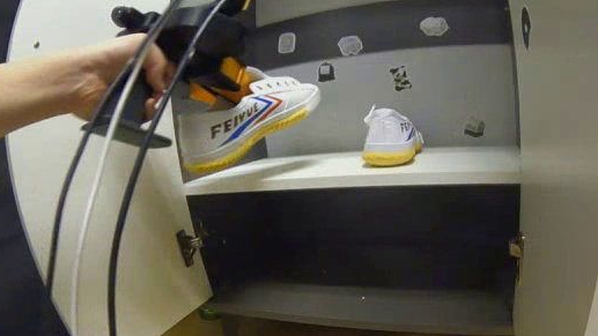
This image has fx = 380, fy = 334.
Question: How far away from the viewer does point 422,58 sit in m?
Answer: around 0.609 m

Question: Is the gap between the camera and point 399,131 smaller than 0.9 m? Yes or no?
Answer: yes

Question: What's the depth of point 341,148 in this frame in m?
Answer: around 0.709 m

Question: Please tell me whether point 475,305 or point 241,253 is farther from the camera.
Answer: point 241,253

Question: What distance is point 142,328 from the camera at in m?
Answer: around 0.431 m

Question: I'm wondering how far point 475,305 is from point 241,253. I need it in m.
Answer: around 0.428 m

Question: Need depth of point 315,30 from the camera. I need it in m.
Answer: around 0.694 m

